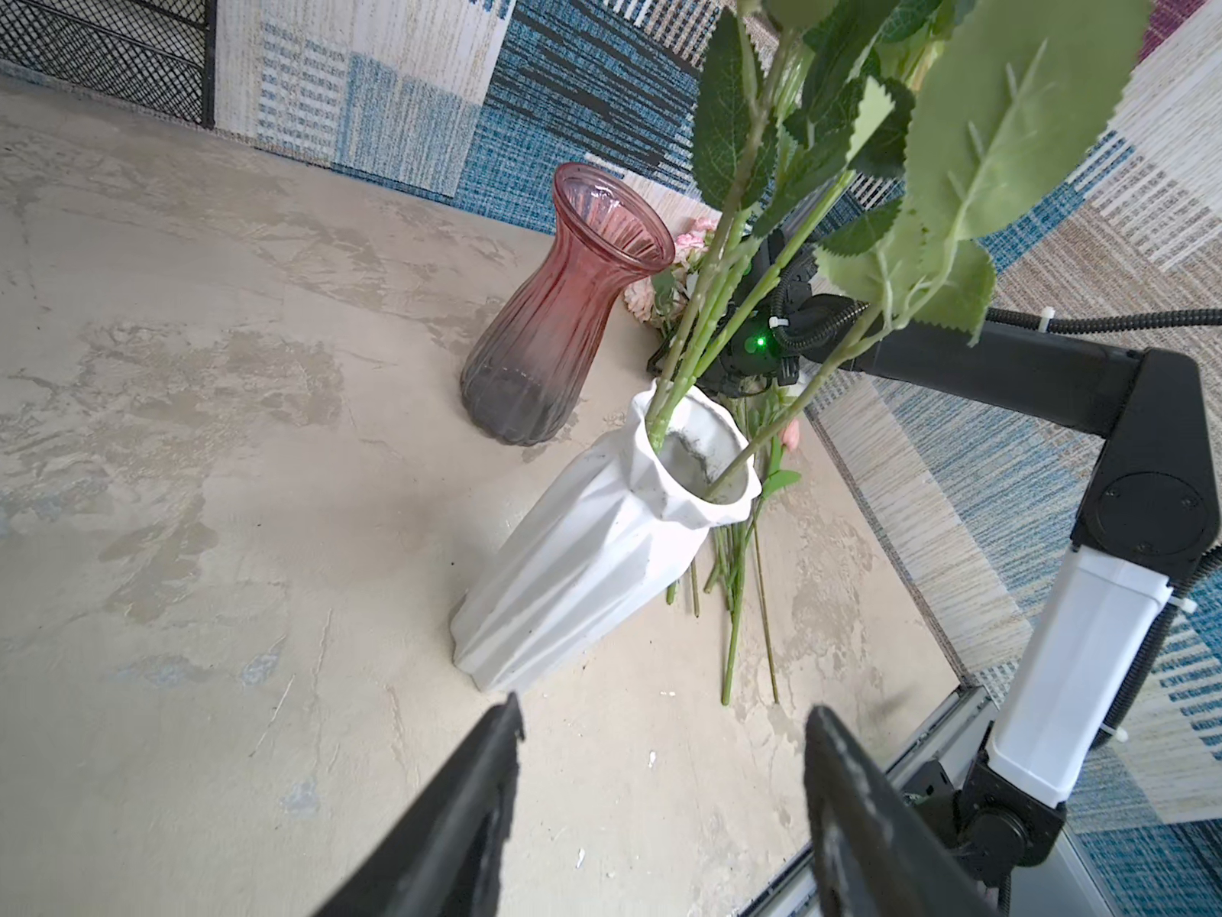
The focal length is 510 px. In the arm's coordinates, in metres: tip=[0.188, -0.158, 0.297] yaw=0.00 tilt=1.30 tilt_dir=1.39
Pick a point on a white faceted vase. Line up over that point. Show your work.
White faceted vase: at (593, 547)
Where the gripper would land: (351, 900)
Offset right in the picture ≈ 0.028 m
Offset up in the picture ≈ 0.105 m
Picture right, in the arm's axes = (cos(yaw), sin(yaw)) = (cos(0.00), sin(0.00)) = (1.000, 0.000)
Picture up, in the arm's axes = (-sin(yaw), cos(yaw)) = (0.000, 1.000)
Move = offset right · picture right + offset up · picture up = 0.028 · (1.000, 0.000) + 0.105 · (0.000, 1.000) = (0.028, 0.105) m
Target = tip + move = (0.188, -0.158) + (0.028, 0.105) = (0.216, -0.053) m
Distance to move = √(0.028² + 0.105²) = 0.109 m
Lined up to begin with (within 0.02 m)? 0.109 ≥ 0.02, so no
